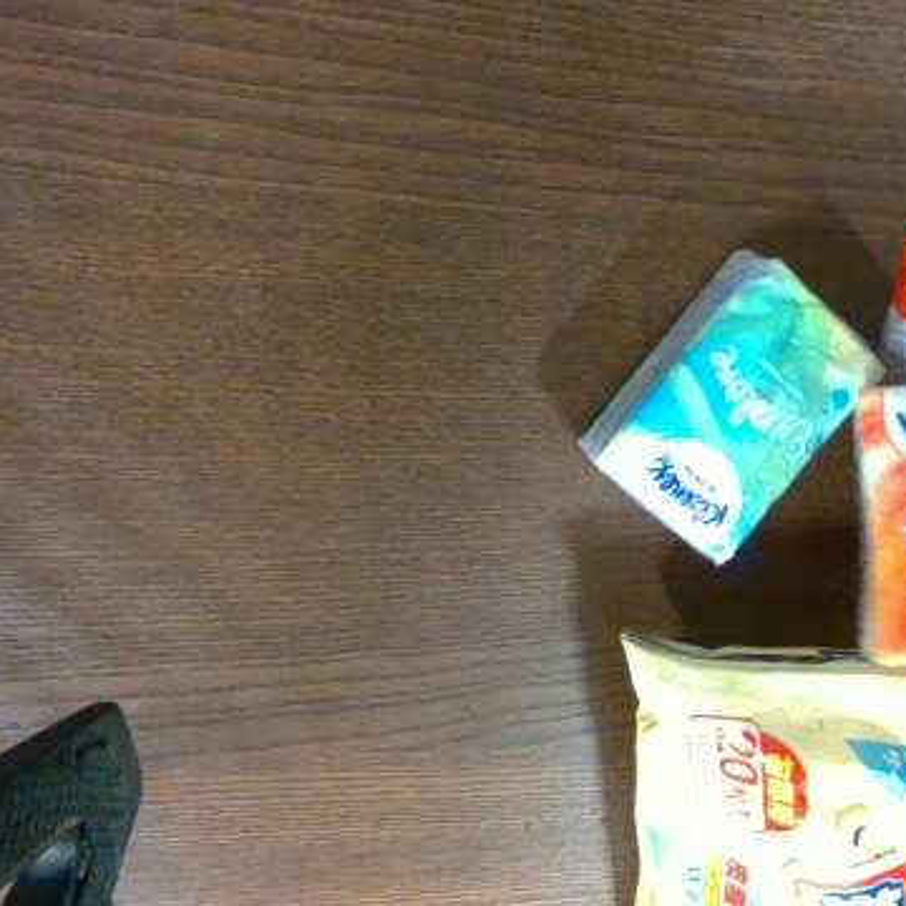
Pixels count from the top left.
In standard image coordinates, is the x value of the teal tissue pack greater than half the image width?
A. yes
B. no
A. yes
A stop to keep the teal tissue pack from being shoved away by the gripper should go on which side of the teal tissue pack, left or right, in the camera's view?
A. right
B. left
A. right
